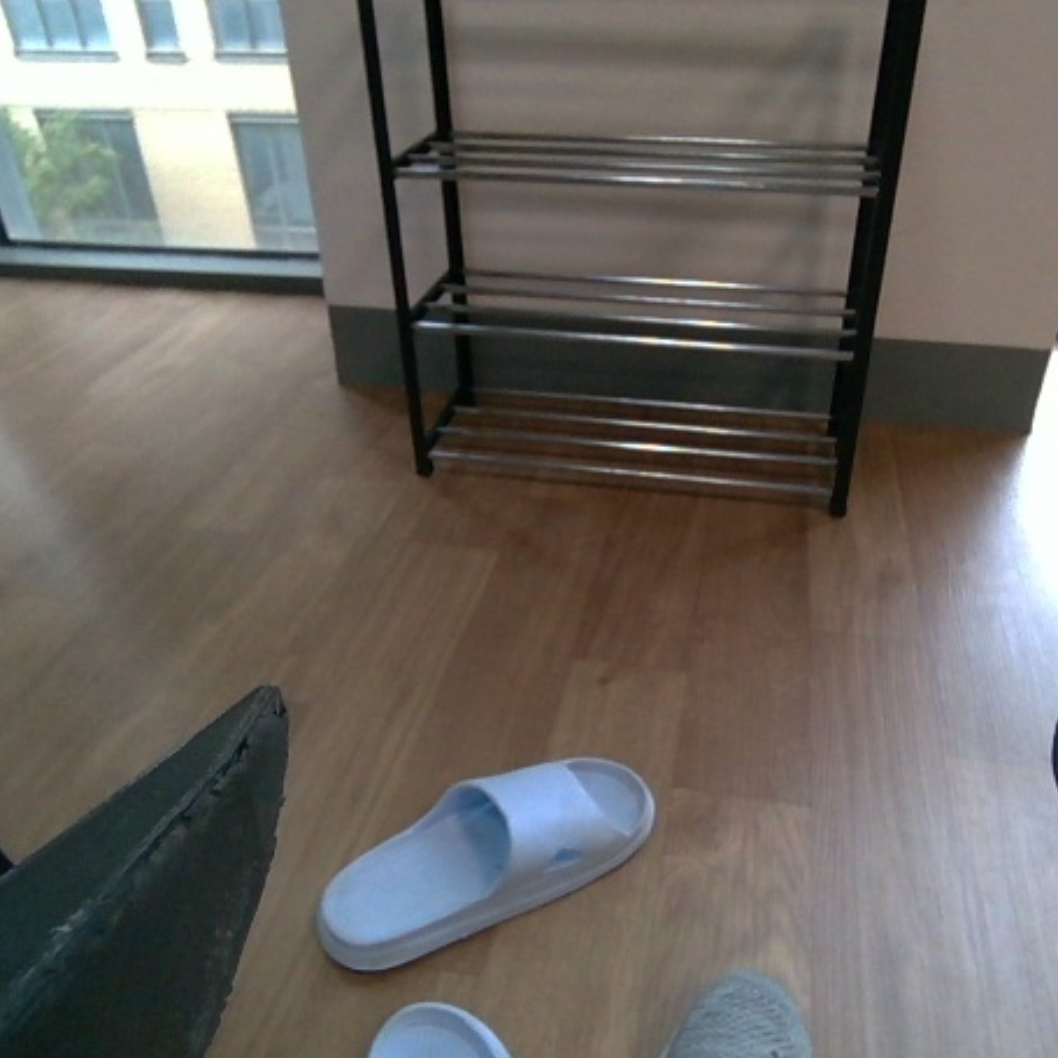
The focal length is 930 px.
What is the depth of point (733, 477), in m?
1.12
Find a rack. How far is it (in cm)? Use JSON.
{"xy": [696, 442], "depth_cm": 122.0}
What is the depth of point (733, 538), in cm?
100.3
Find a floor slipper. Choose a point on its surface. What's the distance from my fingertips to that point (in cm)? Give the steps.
Where the fingertips would meet: at (668, 719), depth ≈ 10.0 cm
Floor slipper: at (510, 842), depth ≈ 63.6 cm
Ahead = object depth − fingertip depth = 63.6 − 10.0 = 53.6 cm
Right of the fingertips ≈ -6.7 cm
Down from the fingertips ≈ 20.6 cm
Distance = √(ahead² + right² + down²) = √(53.6² + (-6.7)² + 20.6²) = 57.8 cm
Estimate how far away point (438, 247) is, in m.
1.25
